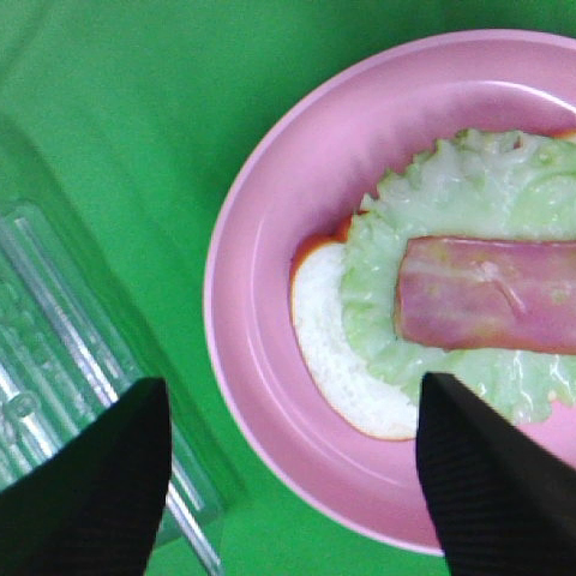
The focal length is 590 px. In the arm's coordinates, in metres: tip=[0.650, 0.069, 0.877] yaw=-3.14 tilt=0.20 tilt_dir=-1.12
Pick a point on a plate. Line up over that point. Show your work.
Plate: at (427, 89)
Where the gripper would land: (311, 286)
Offset right in the picture ≈ 0.042 m
Offset up in the picture ≈ 0.079 m
Picture right, in the arm's axes = (cos(yaw), sin(yaw)) = (cos(-3.14), sin(-3.14)) = (-1.000, -0.002)
Picture up, in the arm's axes = (-sin(yaw), cos(yaw)) = (0.002, -1.000)
Move = offset right · picture right + offset up · picture up = 0.042 · (-1.000, -0.002) + 0.079 · (0.002, -1.000) = (-0.042, -0.079) m
Goal = tip + move = (0.650, 0.069) + (-0.042, -0.079) = (0.608, -0.010) m
Length of the move = √((-0.042)² + (-0.079)²) = 0.089 m
Already lined up (within 0.02 m)? 0.089 ≥ 0.02, so no
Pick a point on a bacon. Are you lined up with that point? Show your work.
Bacon: at (539, 297)
Where the gripper would land: (311, 286)
Offset right in the picture ≈ 0.086 m
Offset up in the picture ≈ 0.002 m
Picture right, in the arm's axes = (cos(yaw), sin(yaw)) = (cos(-3.14), sin(-3.14)) = (-1.000, -0.002)
Picture up, in the arm's axes = (-sin(yaw), cos(yaw)) = (0.002, -1.000)
Move = offset right · picture right + offset up · picture up = 0.086 · (-1.000, -0.002) + 0.002 · (0.002, -1.000) = (-0.086, -0.002) m
Goal = tip + move = (0.650, 0.069) + (-0.086, -0.002) = (0.564, 0.067) m
Length of the move = √((-0.086)² + (-0.002)²) = 0.086 m
Lined up (within 0.02 m)? 0.086 ≥ 0.02, so no
